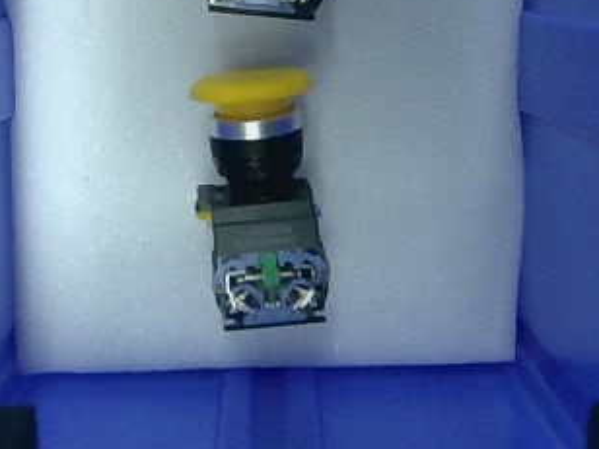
Operator: What's the end-to-end length of the yellow button?
A) 0.063 meters
B) 0.033 meters
Robot: B)
